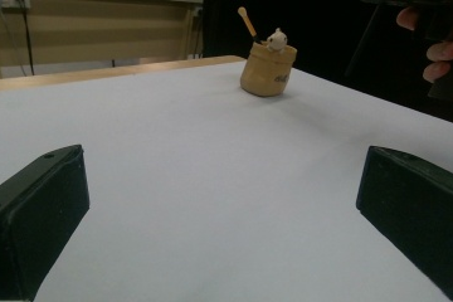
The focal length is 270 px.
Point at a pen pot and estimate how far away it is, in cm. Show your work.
Pixel: (264, 77)
Edges: (259, 94), (274, 50)
Apparent span = sqrt((274 - 259)^2 + (94 - 50)^2) = 46 px
Physical span ≈ 7.1 cm
Distance = focal length * physical span / apparent span = 270 * 7.1 / 46 = 41.7 cm
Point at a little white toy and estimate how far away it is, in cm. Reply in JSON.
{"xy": [277, 40], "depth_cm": 40.7}
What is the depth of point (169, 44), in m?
1.85
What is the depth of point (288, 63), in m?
0.44
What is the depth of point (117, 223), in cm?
19.5
